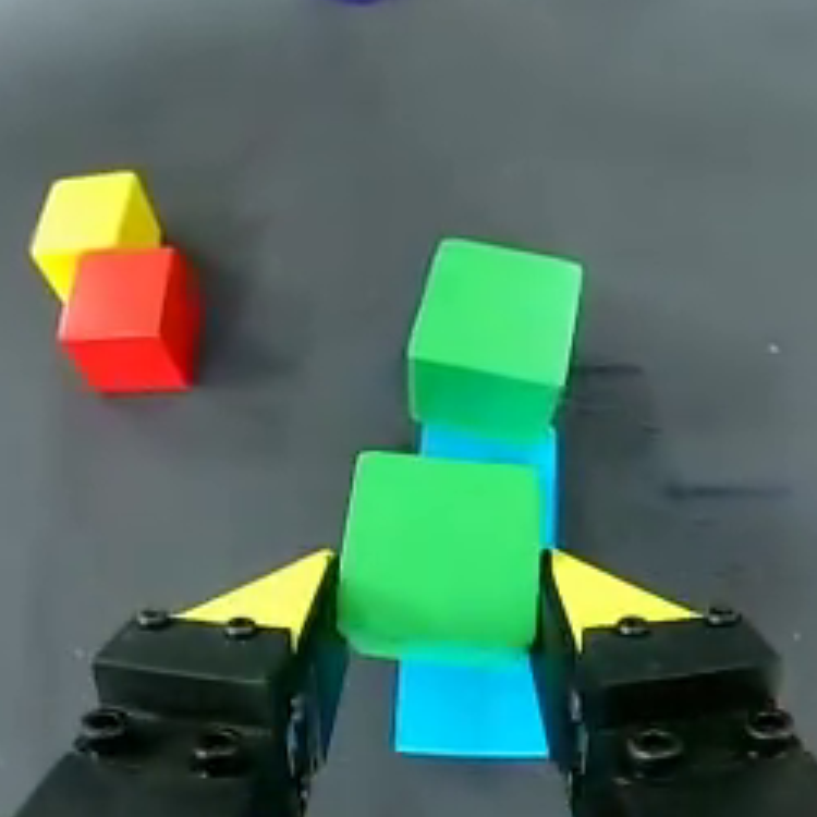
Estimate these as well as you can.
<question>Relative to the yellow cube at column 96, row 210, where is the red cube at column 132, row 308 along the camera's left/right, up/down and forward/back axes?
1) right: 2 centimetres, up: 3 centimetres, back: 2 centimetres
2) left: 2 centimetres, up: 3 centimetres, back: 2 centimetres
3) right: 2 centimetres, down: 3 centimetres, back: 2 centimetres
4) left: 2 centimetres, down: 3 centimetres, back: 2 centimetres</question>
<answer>3)</answer>
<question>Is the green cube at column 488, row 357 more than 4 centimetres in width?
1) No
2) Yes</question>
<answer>1)</answer>
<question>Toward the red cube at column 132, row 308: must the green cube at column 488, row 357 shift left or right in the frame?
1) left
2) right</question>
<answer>1)</answer>
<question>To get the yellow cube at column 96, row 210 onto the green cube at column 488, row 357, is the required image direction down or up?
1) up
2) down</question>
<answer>2)</answer>
